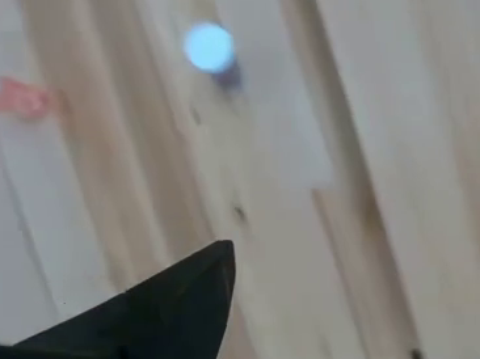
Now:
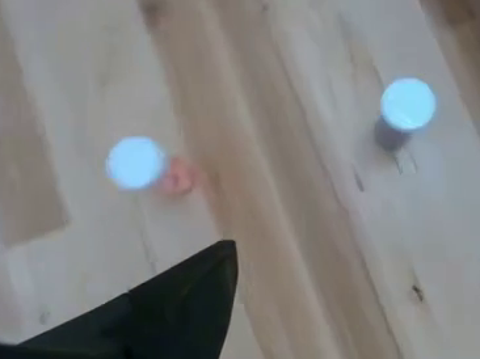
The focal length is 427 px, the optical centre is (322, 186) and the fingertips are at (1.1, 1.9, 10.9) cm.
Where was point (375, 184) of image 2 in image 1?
[211, 118]
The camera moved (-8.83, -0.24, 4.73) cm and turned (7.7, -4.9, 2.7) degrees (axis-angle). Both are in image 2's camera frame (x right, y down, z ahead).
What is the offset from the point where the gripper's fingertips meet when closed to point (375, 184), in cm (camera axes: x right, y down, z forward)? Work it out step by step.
Same point in image 1: (211, 118)
Lens distortion: small
Without the rotation = (211, 118) rotated by (-7.7, 4.9, -2.7) degrees = (249, 181)
Shift in x = 249 - 375 = -126 px
Pixels from centre = 249 - 322 = -73 px
Depth = (focal length · move right - pixels from centre · move ahead) / shift = (427 · (-8.83) - (-73) · 4.73) / (-126) = (-3770.41 - (-345.29)) / (-126) = -3425.12 / (-126) = 27.2 cm
Right of the camera = (x - centre x) · depth / focal length = (375 - 322) · 27.2 / 427 = 3.4 cm
Down from the camera = (y - centre y) · depth / focal length = (184 - 186) · 27.2 / 427 = -0.1 cm
From the fingertips = (right, down, depth) - fingertips = (3.4, -0.1, 27.2) - (1.1, 1.9, 10.9) = (2.3, -2.0, 16.3) cm
Between the fingers? no
